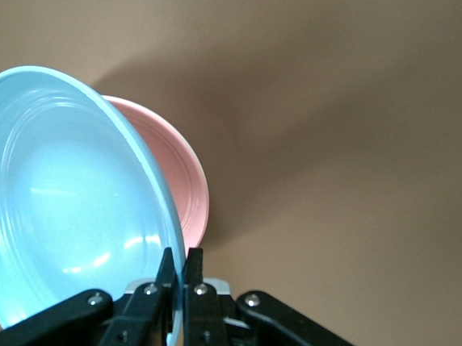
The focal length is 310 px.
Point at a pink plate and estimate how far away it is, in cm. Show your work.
Position in the image: (175, 177)
Edge pixels: (138, 104), (204, 230)
Size in pixels = sqrt((204 - 138)^2 + (230 - 104)^2) = 142 px
Physical size: about 13.1 cm
Depth = focal length * physical size / size in pixels = 310 * 13.1 / 142 = 28.6 cm
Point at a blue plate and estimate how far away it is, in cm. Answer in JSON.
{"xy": [58, 202], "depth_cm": 17.6}
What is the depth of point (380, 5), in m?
0.251
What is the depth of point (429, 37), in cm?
25.5
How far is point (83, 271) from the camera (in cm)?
18.1
